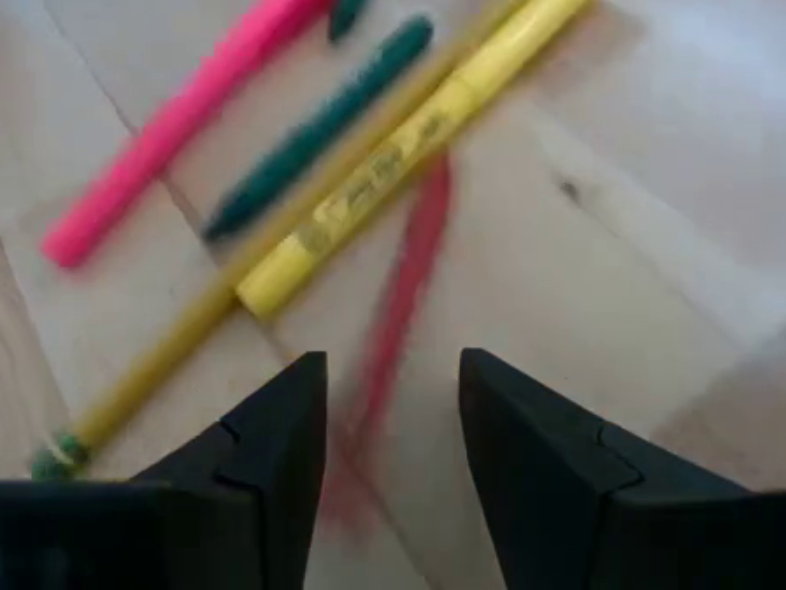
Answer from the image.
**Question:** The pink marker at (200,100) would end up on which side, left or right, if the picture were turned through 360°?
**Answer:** left

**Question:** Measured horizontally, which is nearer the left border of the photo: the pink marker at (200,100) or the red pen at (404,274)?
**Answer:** the pink marker

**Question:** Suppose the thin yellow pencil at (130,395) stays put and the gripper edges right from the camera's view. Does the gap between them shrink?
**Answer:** no

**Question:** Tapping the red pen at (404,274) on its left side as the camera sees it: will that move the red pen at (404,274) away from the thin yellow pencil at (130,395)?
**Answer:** yes

